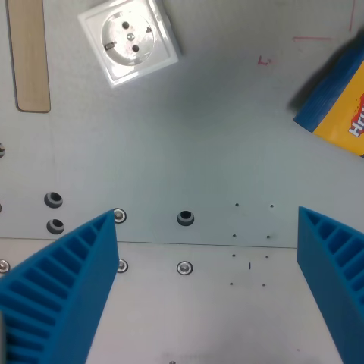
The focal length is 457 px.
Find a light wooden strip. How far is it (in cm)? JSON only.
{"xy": [31, 53], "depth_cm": 51.3}
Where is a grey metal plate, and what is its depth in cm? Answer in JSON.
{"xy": [208, 144], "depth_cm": 56.6}
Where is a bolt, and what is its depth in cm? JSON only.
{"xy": [185, 218], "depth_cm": 61.5}
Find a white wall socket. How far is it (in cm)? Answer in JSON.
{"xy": [130, 36], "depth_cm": 47.1}
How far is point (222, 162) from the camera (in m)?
0.577
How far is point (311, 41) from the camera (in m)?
0.514
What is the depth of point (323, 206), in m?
0.611
